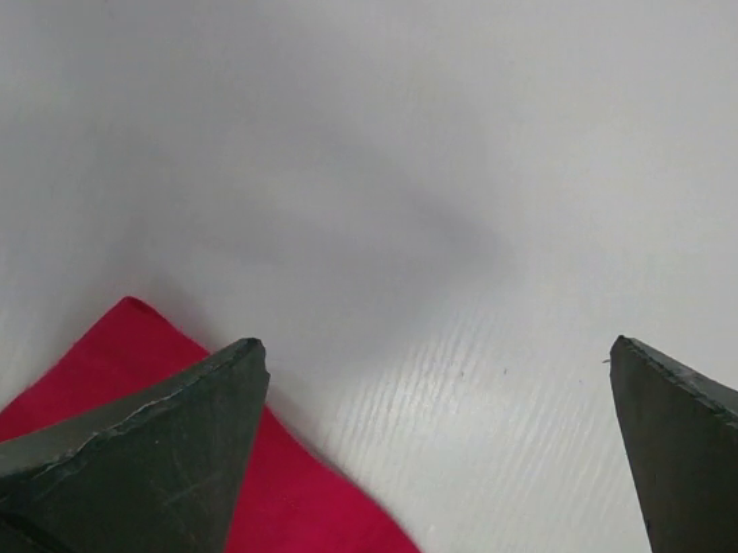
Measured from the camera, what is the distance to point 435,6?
7.41 inches

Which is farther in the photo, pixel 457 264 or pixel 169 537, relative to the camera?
pixel 457 264

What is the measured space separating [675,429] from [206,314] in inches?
5.17

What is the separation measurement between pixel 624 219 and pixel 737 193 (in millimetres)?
58

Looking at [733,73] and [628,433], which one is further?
[733,73]

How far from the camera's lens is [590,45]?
202 mm

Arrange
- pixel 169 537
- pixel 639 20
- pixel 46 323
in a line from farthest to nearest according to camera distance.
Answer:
1. pixel 639 20
2. pixel 46 323
3. pixel 169 537

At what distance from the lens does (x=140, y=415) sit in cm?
9.8

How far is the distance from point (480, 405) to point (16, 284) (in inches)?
5.72

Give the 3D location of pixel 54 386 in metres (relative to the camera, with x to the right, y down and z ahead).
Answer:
(-0.085, 0.030, 0.169)

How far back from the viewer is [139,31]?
0.169m

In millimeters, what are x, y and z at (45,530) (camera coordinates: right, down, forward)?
(-37, 29, 72)

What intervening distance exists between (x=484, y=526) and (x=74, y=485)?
173mm

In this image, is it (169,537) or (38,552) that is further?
(169,537)

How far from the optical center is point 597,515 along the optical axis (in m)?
0.227

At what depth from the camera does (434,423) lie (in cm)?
20.3

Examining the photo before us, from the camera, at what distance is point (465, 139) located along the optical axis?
0.194 meters

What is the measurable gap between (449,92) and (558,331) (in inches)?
3.71

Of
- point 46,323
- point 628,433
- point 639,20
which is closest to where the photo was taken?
point 628,433

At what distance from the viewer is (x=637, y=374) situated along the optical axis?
0.402 ft

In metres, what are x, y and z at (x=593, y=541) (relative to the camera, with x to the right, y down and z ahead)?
(0.092, 0.110, 0.229)

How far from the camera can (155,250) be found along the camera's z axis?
174 mm

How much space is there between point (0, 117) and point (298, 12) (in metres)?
0.084
